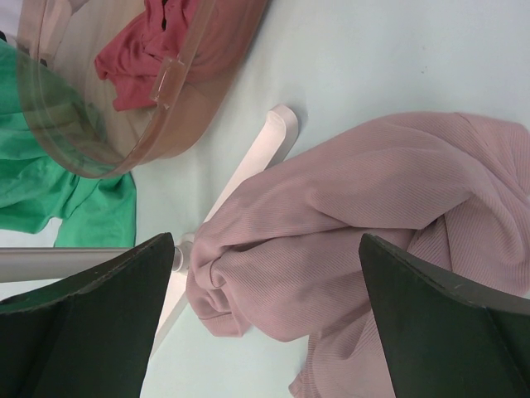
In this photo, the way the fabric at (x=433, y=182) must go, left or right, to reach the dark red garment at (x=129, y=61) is left.
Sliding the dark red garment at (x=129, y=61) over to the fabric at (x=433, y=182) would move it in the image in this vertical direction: down.
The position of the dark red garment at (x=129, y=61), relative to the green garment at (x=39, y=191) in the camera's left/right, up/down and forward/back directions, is 4 inches right, 7 inches up and 1 inch forward.
